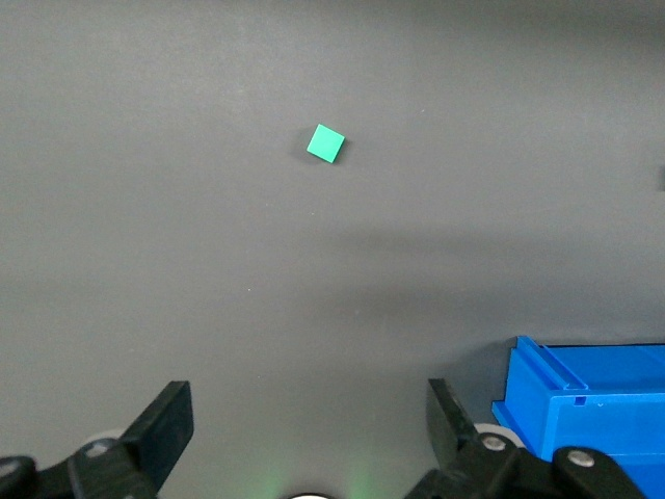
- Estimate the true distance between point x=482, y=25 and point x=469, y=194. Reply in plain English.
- Approximately 8.2 inches.
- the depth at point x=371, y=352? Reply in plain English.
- Somewhere near 24.0 inches.
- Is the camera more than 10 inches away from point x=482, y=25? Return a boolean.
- True
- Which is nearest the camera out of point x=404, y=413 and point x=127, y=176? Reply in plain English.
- Point x=127, y=176 is in front.
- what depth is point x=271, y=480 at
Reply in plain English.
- Estimated at 26.4 inches.
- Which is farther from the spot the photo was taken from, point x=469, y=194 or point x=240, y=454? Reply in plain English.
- Point x=240, y=454 is farther.
